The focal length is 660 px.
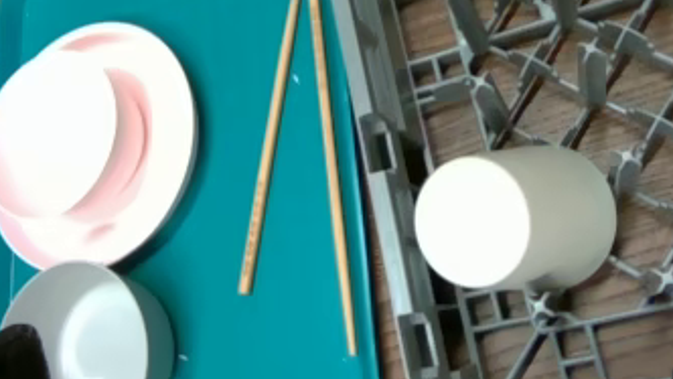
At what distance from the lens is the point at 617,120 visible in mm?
363

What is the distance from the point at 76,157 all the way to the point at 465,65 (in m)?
0.265

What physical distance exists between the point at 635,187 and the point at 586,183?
42 mm

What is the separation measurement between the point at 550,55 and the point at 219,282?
254 mm

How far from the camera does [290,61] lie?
1.472ft

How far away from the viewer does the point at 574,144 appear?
37.0 cm

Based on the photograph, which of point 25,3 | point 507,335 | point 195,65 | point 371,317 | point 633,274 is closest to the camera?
point 633,274

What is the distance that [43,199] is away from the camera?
1.482 feet

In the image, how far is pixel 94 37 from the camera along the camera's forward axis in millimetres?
492

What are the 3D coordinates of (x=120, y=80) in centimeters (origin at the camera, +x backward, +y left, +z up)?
(-48.2, 15.8, 8.1)

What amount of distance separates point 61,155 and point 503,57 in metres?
0.300

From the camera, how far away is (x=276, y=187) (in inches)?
17.26

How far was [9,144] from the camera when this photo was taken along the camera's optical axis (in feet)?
1.554

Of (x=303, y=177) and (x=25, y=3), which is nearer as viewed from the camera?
(x=303, y=177)

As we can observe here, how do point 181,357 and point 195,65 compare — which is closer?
point 181,357

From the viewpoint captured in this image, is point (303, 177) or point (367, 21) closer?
point (367, 21)

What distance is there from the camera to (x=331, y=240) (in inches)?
16.45

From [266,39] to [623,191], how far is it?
10.09 inches

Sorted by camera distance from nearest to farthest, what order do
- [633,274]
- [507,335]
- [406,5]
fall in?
1. [633,274]
2. [507,335]
3. [406,5]

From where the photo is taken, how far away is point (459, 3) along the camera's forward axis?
1.137ft

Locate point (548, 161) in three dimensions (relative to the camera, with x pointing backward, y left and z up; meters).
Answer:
(-0.305, -0.099, 0.014)

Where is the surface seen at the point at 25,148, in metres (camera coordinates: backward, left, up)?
(-0.468, 0.218, 0.029)
